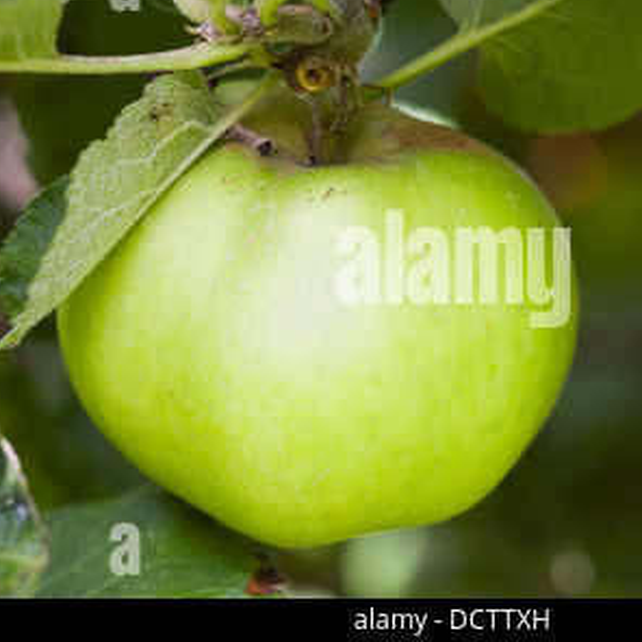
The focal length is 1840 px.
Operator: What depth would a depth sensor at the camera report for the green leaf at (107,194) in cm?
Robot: Approx. 27.6 cm
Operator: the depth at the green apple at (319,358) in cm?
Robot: Approx. 27.6 cm
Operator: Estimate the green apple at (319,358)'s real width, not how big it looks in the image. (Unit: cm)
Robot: Approx. 7.9 cm
